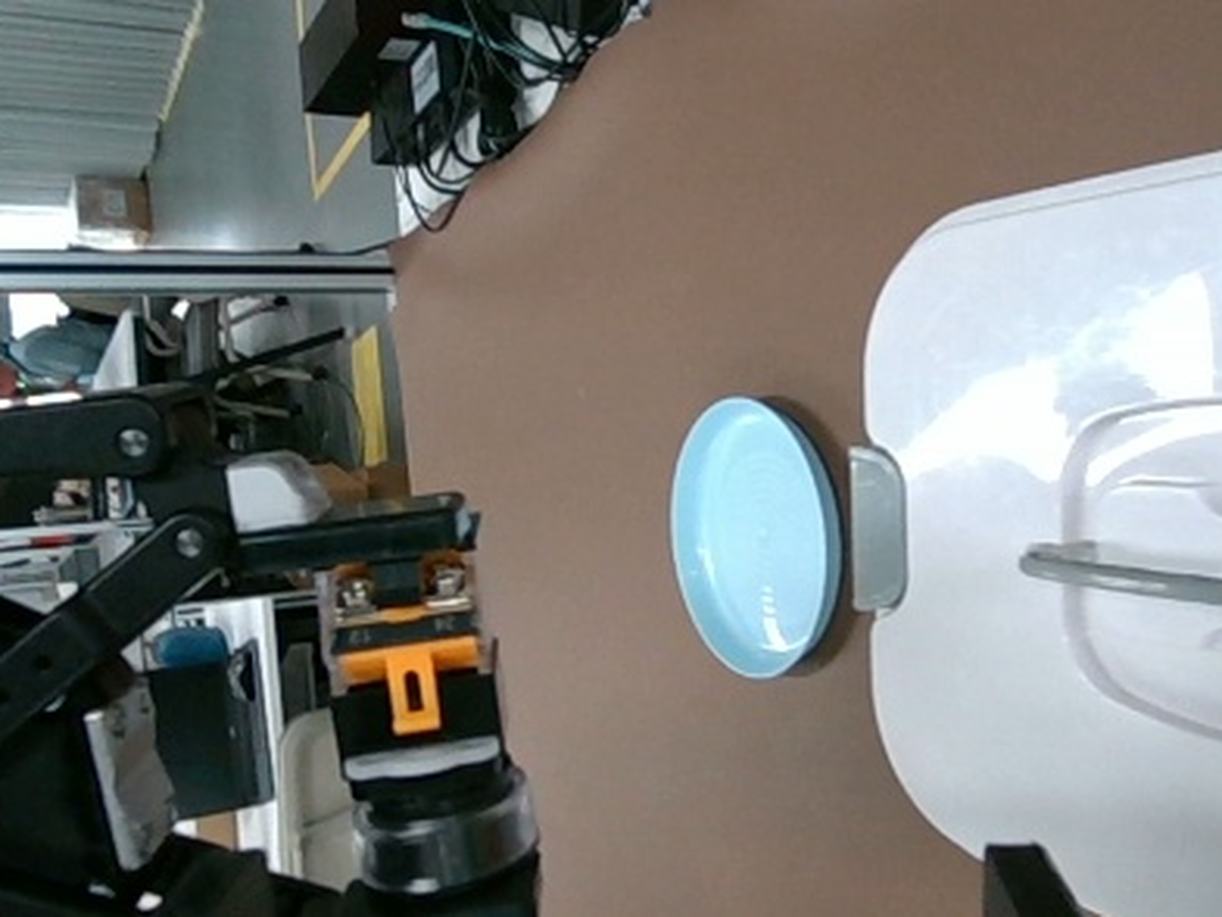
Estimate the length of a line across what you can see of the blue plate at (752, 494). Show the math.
Physical size ≈ 18.1 cm
Edge pixels: (755, 403), (755, 678)
Apparent size = 678 − 403 = 275 px
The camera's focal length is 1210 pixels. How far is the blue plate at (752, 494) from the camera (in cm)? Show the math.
Distance from the camera = focal length × physical size ÷ apparent size = 1210 × 18.1 ÷ 275 = 79.6 cm
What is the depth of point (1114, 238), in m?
0.368
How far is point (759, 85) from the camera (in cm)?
78.5
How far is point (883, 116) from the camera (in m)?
0.682
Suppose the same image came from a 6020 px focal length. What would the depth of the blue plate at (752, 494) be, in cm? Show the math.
Distance from the camera = focal length × physical size ÷ apparent size = 6020 × 18.1 ÷ 275 = 396.2 cm
